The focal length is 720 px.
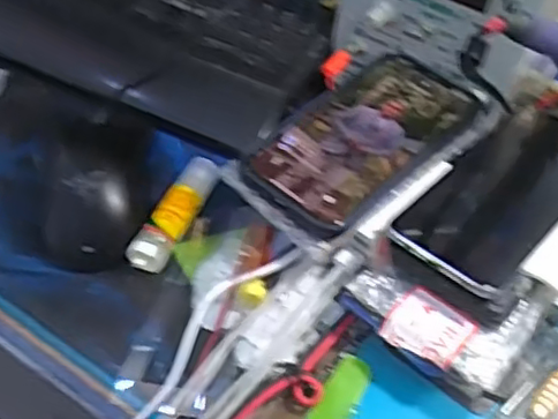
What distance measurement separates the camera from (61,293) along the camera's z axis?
0.429 m

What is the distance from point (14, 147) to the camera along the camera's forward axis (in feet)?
1.620

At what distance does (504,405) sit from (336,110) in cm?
20.6

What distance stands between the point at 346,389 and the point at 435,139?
0.168 m

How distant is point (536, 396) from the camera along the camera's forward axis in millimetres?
384

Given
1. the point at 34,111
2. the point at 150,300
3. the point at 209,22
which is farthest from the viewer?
the point at 209,22

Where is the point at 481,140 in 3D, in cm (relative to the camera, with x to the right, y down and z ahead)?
(13.3, -4.5, 47.1)

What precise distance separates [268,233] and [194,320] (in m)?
0.081

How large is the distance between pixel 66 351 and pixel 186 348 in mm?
70

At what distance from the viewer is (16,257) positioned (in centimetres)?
44.2

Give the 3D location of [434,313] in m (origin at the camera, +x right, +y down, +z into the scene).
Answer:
(0.083, 0.056, 0.383)

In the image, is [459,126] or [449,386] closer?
[449,386]

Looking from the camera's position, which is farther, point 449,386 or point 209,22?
point 209,22

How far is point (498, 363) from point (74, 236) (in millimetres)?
259

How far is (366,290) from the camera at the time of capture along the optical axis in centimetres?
39.6

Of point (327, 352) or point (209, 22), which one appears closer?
point (327, 352)

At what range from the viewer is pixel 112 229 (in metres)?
0.452

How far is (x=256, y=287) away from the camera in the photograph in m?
0.420

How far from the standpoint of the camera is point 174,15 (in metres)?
0.562

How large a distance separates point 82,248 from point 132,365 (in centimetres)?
8.5

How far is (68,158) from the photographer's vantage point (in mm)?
468

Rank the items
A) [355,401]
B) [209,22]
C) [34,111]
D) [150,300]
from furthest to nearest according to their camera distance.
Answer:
[209,22]
[34,111]
[150,300]
[355,401]

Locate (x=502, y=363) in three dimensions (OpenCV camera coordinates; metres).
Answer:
(0.116, 0.080, 0.370)
